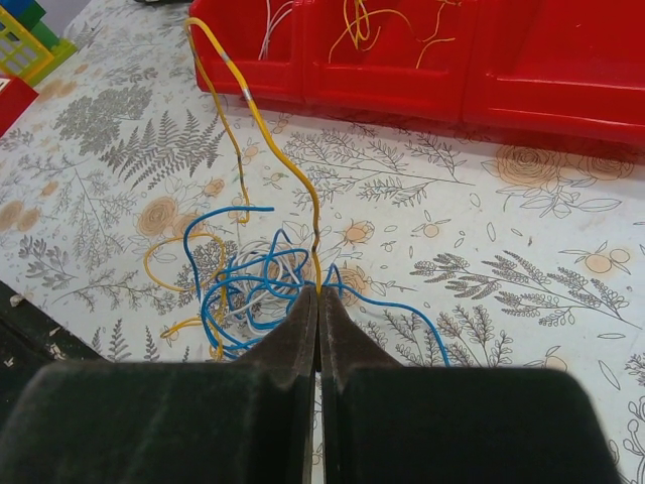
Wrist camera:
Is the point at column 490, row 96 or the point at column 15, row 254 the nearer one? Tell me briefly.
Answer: The point at column 490, row 96.
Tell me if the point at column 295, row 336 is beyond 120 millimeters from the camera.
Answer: No.
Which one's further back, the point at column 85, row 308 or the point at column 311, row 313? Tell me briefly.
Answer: The point at column 85, row 308 is further.
